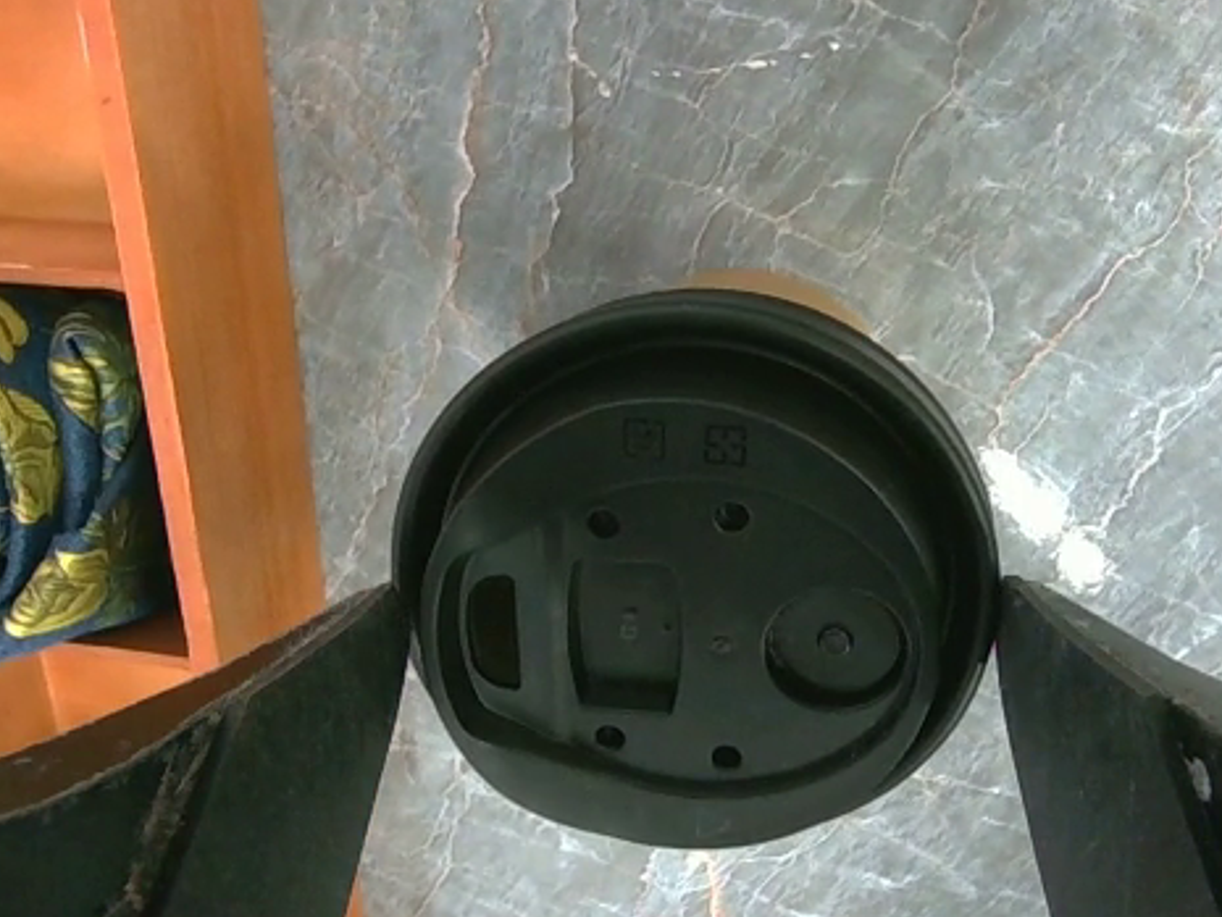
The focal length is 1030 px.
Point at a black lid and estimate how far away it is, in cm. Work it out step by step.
Pixel: (697, 550)
Edges: (416, 639), (984, 497)
Span in pixels = √((984 - 416)² + (639 - 497)²) = 585 px
True span ≈ 8.0 cm
Depth = focal length × true span / span in pixels = 1030 × 8.0 / 585 = 14.1 cm
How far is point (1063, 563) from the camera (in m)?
0.241
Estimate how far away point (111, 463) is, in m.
0.208
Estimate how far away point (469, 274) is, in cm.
23.3
